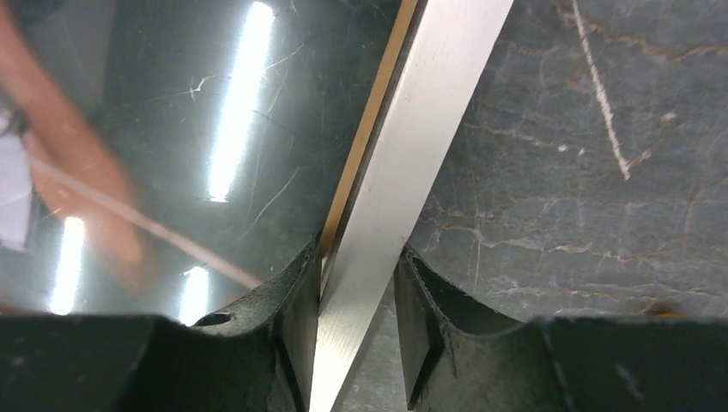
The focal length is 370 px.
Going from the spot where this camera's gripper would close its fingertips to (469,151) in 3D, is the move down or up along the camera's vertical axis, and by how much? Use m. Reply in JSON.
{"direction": "up", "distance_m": 0.037}

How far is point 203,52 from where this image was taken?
5.01 inches

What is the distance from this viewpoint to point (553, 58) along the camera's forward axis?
12.3cm

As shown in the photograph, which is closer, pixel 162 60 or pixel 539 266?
pixel 162 60

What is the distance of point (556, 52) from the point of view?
122 mm

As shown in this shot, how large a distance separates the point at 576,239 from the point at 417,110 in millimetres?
91

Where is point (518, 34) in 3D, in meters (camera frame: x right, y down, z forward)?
(0.051, -0.057, 0.121)

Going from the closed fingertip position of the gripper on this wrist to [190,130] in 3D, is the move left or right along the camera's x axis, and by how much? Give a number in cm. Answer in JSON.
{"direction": "left", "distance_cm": 6.3}

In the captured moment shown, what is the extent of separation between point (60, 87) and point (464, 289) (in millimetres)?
178

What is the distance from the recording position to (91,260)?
0.551 feet

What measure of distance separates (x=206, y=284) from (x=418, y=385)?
124 mm

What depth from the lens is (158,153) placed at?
144mm

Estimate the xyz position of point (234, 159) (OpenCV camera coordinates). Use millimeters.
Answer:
(-49, -19, 143)

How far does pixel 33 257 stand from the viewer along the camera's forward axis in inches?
6.71

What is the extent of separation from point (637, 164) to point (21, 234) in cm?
25.8

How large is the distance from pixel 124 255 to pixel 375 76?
13.5cm

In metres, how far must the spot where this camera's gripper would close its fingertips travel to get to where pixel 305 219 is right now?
0.03

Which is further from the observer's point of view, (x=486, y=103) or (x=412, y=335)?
(x=486, y=103)

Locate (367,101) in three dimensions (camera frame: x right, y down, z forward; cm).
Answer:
(0.2, -3.7, 13.1)

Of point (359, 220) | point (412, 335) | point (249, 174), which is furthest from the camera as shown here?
point (249, 174)

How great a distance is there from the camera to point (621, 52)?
0.12m

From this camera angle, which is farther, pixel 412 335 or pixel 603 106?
pixel 603 106

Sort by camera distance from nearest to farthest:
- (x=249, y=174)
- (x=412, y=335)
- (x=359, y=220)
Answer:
(x=412, y=335)
(x=359, y=220)
(x=249, y=174)

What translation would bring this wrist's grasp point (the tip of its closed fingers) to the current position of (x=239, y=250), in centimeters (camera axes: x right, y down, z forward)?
(-5.1, 0.2, 1.0)

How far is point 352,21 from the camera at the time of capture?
0.12m

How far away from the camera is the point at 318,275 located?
124mm

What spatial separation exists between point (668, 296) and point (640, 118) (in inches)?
3.20
